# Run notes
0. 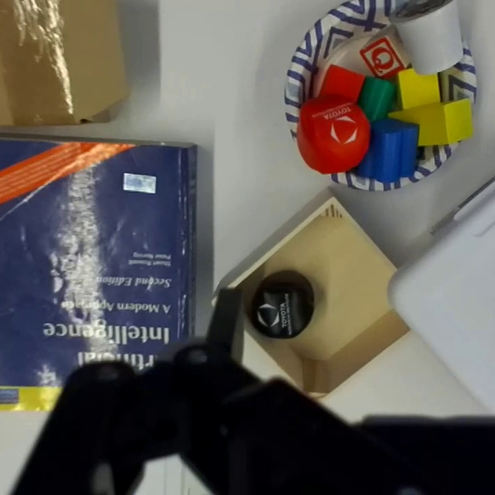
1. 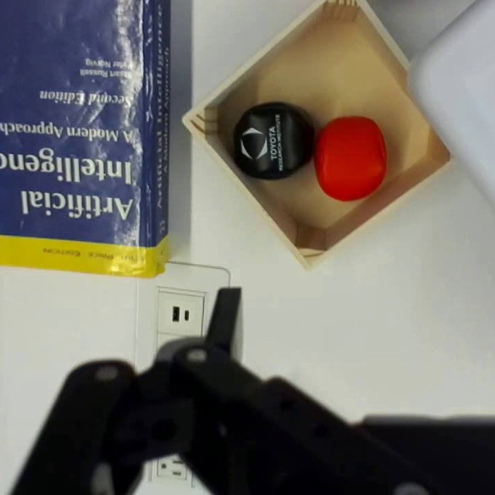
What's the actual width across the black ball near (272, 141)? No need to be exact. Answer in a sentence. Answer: The width across the black ball near (272, 141) works out to 2 inches.
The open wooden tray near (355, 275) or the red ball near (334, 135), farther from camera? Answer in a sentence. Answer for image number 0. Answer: Between the open wooden tray near (355, 275) and the red ball near (334, 135), the more distant from the lens is the open wooden tray.
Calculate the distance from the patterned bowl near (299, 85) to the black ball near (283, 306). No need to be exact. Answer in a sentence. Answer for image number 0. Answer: From the patterned bowl near (299, 85) to the black ball near (283, 306) it is 7 inches.
